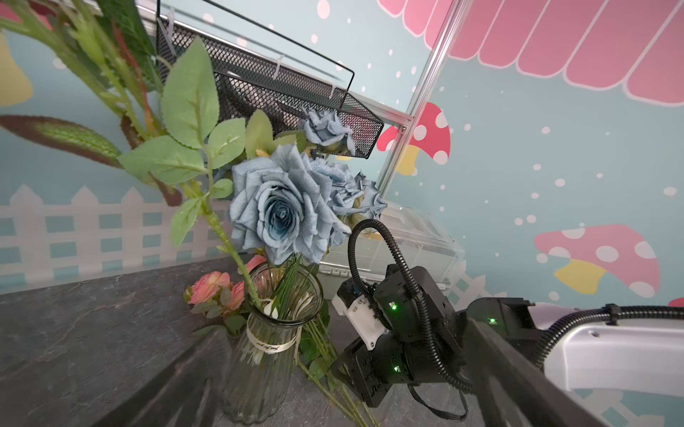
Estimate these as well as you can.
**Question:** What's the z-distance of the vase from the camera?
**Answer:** 0.296 m

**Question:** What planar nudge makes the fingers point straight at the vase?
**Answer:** left: 0.100 m and down: 0.196 m

